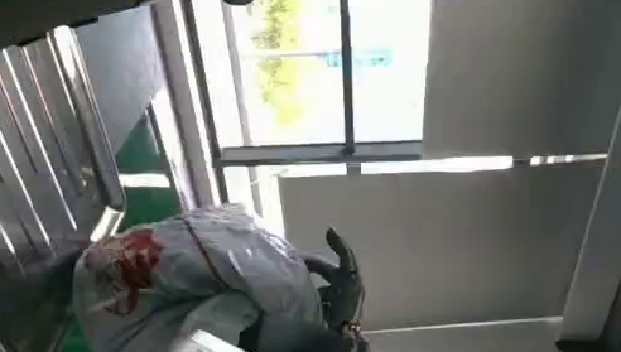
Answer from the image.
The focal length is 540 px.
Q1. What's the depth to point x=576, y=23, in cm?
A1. That's 192.7 centimeters.

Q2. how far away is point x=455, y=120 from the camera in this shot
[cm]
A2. Approximately 212.2 centimeters.

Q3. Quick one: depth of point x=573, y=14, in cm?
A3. I'd estimate 191.2 centimeters.

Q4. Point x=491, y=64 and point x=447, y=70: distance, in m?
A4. Roughly 0.167 meters.

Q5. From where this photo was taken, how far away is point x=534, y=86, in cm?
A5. That's 204.2 centimeters.

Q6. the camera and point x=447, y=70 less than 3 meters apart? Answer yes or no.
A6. Yes

